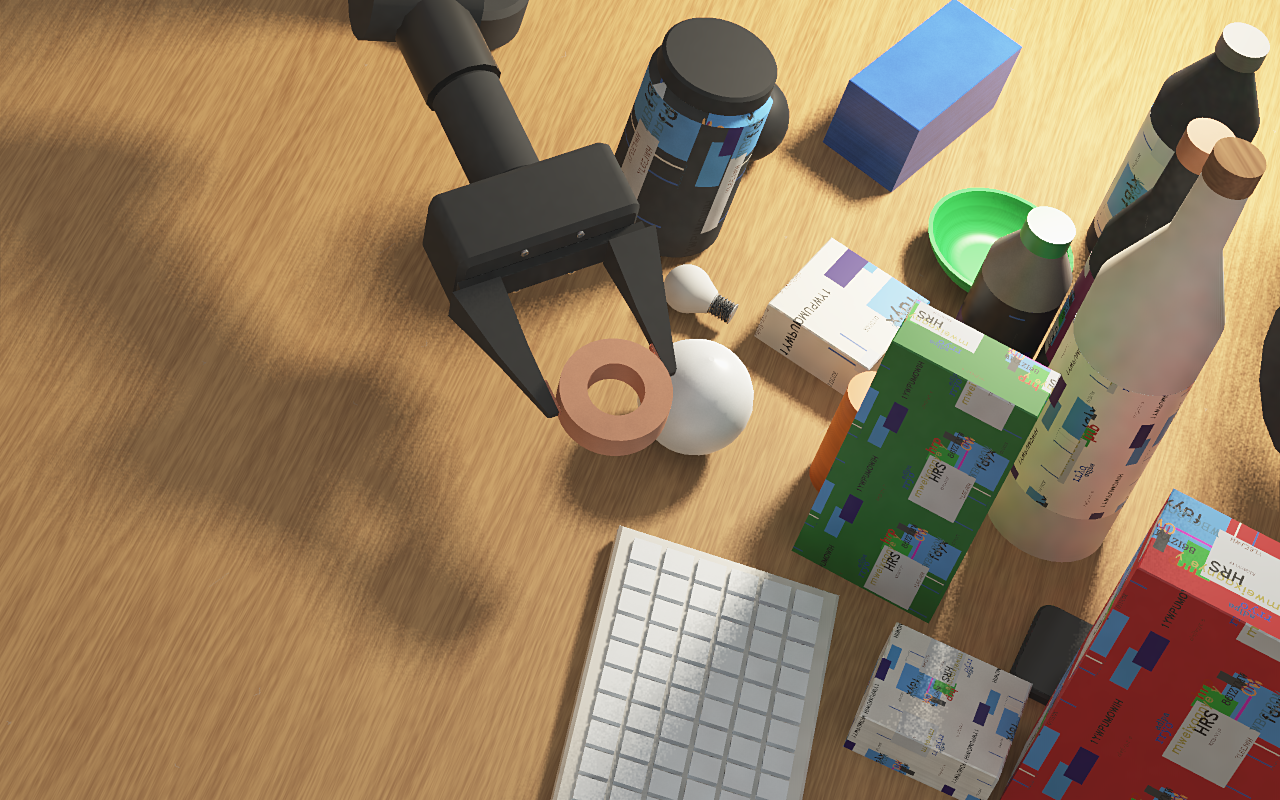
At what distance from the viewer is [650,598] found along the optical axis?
2014 millimetres

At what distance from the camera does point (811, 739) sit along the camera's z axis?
1980 millimetres

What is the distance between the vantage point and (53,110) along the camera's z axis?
7.073ft

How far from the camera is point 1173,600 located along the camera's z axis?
6.071ft

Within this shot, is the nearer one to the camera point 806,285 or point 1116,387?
point 1116,387

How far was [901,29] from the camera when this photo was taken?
241.2 cm

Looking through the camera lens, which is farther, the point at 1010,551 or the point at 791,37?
the point at 791,37

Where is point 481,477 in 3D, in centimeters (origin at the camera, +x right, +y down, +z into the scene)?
(-8.9, 4.4, 205.8)

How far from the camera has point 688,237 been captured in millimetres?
2195

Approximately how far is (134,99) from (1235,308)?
2.306 ft

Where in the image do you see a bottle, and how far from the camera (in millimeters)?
(1022,282), 2151 millimeters

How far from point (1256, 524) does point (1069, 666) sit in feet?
0.828

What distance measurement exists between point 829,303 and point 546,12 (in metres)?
0.296

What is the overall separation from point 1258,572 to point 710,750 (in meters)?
0.307

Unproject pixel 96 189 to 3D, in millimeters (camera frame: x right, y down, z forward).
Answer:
(-315, -122, 2123)

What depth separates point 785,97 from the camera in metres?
2.269

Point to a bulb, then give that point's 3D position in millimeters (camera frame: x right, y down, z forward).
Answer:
(696, 293), at (33, -63, 2166)

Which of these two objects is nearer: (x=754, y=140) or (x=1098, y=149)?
(x=754, y=140)

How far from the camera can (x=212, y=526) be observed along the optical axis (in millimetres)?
1983
